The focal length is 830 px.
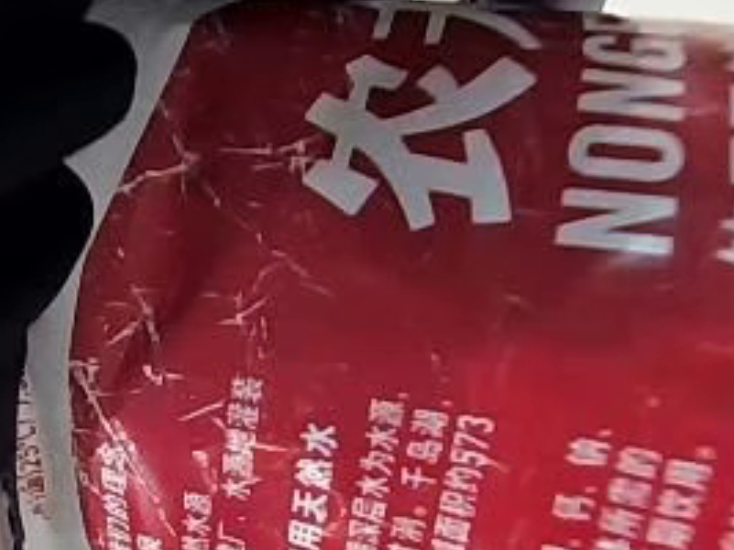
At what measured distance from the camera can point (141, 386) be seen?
0.213 feet

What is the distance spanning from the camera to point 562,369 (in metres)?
0.06

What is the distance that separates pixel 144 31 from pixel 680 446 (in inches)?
2.07

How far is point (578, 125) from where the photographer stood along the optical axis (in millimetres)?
69

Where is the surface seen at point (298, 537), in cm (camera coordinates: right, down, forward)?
(-0.5, 2.1, 6.3)

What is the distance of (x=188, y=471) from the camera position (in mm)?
65

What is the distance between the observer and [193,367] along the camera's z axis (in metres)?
0.06

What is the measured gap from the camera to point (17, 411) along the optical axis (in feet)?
0.21

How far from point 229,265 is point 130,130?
15 millimetres

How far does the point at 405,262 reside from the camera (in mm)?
66

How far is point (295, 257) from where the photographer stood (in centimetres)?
6.6

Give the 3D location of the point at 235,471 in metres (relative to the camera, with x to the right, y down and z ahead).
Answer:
(-0.010, 0.015, 0.063)

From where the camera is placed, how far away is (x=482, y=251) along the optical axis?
6.6 centimetres

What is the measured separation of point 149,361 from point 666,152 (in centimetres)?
4.1

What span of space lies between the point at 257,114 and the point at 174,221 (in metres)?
0.01

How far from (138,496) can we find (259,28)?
0.04 metres

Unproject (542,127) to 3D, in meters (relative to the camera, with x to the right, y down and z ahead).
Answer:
(0.013, -0.011, 0.069)

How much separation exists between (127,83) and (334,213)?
0.060ft
